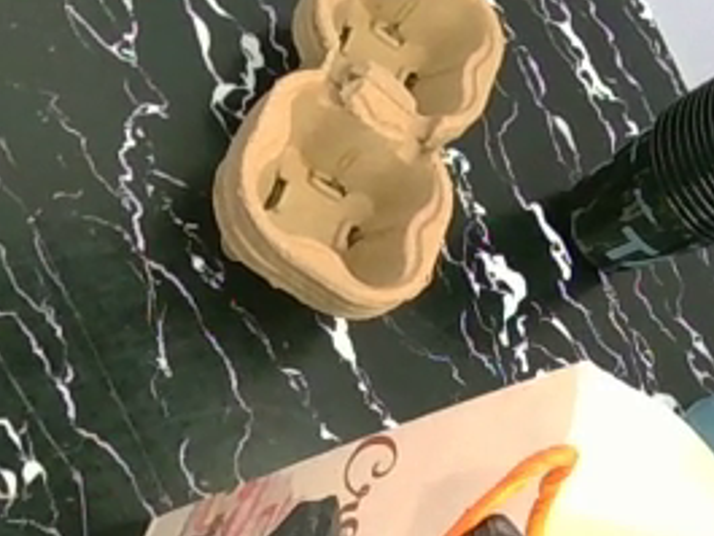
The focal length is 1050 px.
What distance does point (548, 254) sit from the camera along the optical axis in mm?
655

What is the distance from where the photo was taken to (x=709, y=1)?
81.0 centimetres

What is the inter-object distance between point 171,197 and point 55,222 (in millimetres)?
60

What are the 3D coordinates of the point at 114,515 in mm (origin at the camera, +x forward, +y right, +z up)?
(457, -106, -109)

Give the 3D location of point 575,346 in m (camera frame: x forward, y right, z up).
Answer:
(0.642, 0.135, -0.049)

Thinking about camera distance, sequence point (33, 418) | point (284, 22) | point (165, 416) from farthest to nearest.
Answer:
1. point (284, 22)
2. point (165, 416)
3. point (33, 418)

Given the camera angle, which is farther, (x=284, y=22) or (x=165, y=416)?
(x=284, y=22)

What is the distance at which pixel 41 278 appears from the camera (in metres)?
0.48

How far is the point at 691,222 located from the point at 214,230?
26.6cm

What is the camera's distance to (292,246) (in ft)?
1.55

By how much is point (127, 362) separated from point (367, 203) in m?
0.15

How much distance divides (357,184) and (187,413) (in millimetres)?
146

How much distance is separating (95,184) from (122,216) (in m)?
0.02

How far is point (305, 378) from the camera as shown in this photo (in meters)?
0.53

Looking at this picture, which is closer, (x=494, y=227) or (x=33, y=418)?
(x=33, y=418)

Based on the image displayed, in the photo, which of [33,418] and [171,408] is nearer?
[33,418]

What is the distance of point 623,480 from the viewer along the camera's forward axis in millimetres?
256

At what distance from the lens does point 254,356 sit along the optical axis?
0.52 metres

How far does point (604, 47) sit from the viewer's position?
754mm

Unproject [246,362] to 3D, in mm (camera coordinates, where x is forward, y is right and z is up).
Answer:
(518, -54, -47)

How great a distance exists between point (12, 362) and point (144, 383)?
5.9cm

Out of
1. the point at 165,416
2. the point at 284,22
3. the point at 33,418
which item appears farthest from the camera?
the point at 284,22

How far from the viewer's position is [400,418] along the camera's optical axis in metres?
0.56
